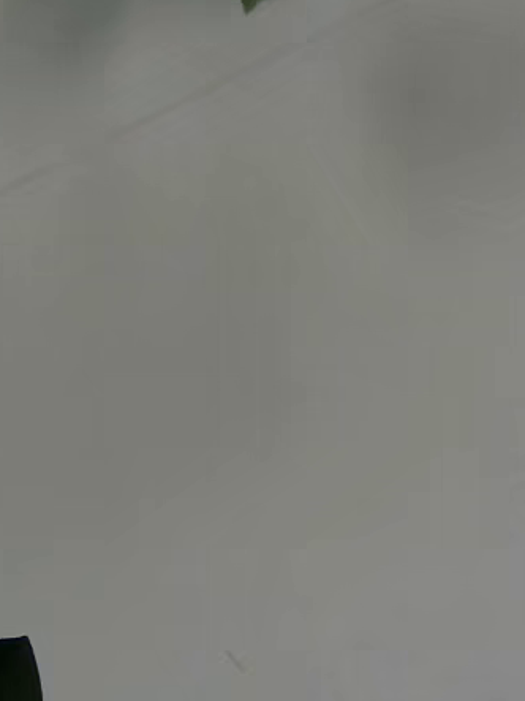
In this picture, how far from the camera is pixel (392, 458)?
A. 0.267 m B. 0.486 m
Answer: A
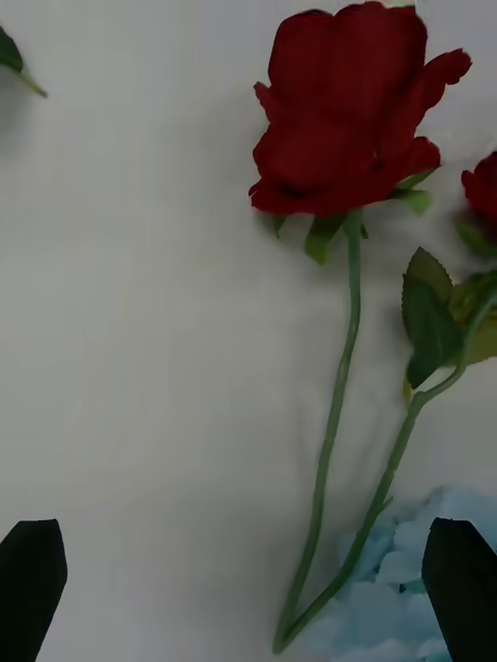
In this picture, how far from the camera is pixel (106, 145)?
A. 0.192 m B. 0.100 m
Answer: A
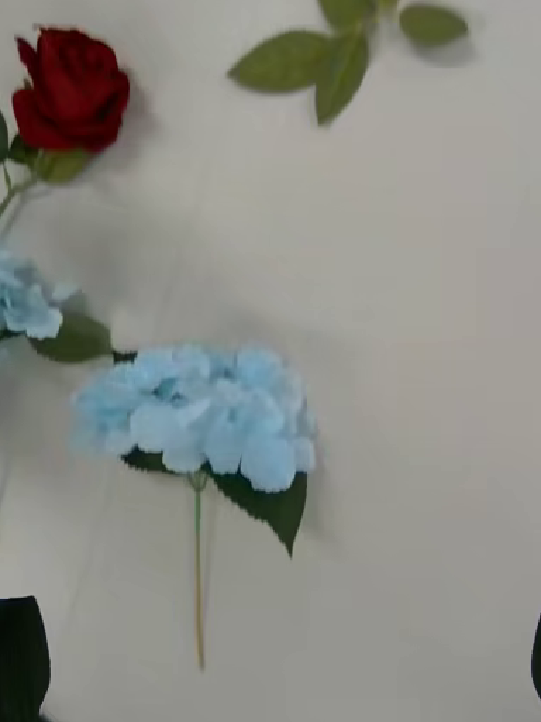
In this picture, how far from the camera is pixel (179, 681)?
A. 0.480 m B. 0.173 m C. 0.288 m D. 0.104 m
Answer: A
